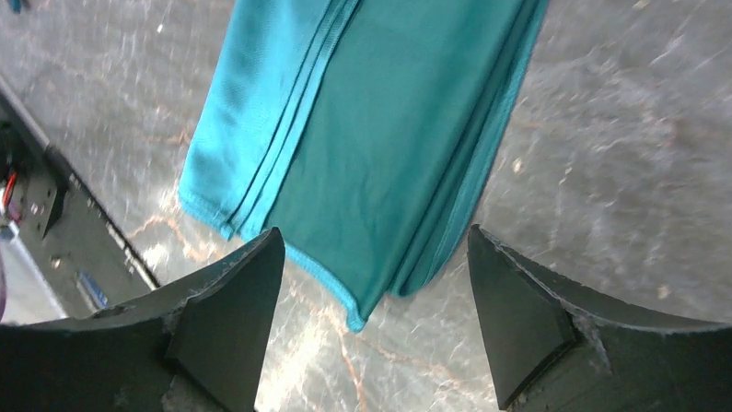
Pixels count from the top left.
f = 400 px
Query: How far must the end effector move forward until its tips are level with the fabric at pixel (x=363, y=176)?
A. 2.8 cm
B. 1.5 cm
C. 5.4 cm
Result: C. 5.4 cm
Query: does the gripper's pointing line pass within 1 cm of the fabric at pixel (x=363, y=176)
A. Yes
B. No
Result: B. No
